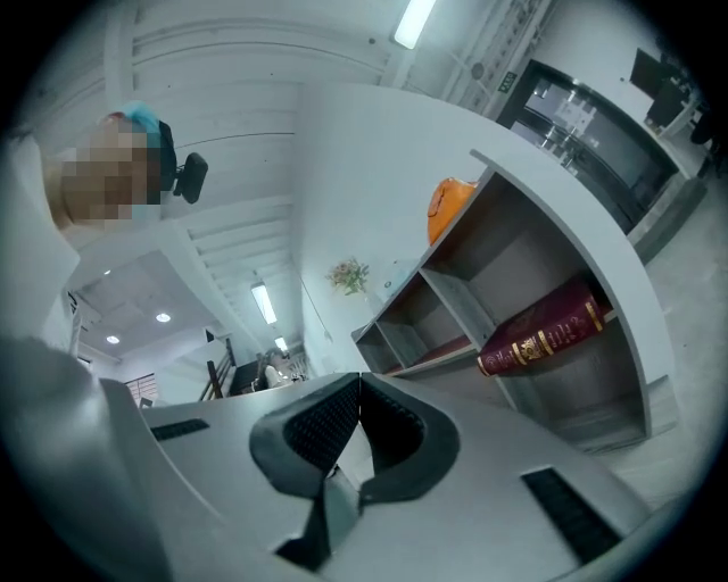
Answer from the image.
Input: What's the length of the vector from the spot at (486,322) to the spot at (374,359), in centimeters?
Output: 64.9 centimeters
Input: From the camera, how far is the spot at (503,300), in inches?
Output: 13.9 inches
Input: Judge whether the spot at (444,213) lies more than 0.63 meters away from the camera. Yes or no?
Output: no
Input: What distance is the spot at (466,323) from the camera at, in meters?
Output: 0.340 meters
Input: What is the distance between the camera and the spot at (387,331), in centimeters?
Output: 63.9 centimeters
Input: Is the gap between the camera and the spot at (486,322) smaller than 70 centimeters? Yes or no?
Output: yes
